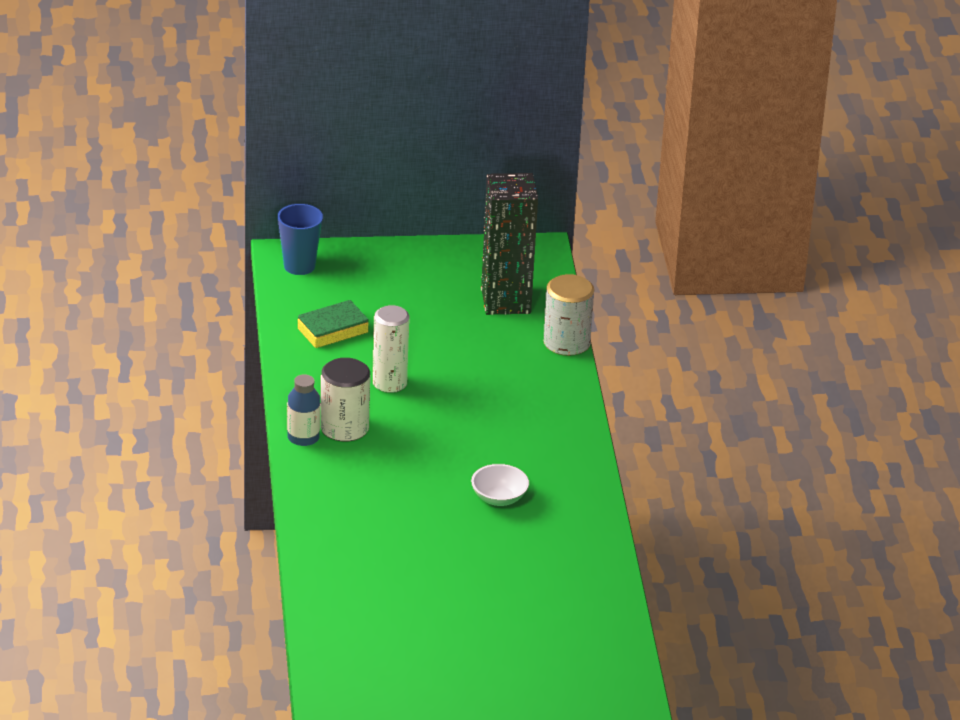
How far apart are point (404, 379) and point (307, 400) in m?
0.213

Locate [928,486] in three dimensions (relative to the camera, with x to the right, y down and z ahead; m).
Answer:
(0.802, 0.226, 6.369)

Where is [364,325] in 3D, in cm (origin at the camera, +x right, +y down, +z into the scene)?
(-18.2, -5.4, 561.8)

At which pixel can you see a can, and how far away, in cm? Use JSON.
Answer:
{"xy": [391, 349], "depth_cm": 545.1}

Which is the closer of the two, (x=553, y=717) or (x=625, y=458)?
(x=553, y=717)

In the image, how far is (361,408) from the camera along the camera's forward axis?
537.2 centimetres

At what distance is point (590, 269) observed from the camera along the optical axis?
22.559 ft

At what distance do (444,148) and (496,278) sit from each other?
0.258 meters

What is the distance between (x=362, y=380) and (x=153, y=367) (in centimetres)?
128.8

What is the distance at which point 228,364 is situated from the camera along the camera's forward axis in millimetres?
6579

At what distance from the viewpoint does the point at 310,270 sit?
5.755m

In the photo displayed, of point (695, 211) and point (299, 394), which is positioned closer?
point (299, 394)

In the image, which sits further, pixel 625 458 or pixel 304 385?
pixel 625 458

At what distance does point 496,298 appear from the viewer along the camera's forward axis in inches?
223.07

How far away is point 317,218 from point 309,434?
494mm

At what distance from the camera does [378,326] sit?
5.437 metres

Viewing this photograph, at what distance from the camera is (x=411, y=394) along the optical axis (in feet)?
18.060

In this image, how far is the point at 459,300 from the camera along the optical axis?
5.713 metres
